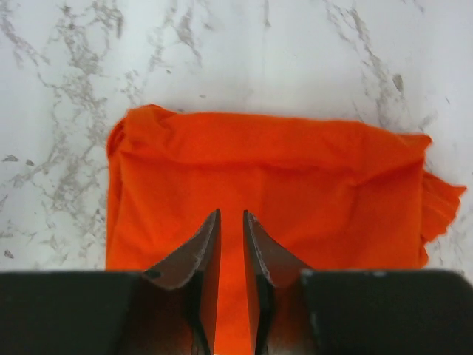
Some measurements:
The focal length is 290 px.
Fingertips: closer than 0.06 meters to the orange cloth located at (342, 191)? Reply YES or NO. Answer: NO.
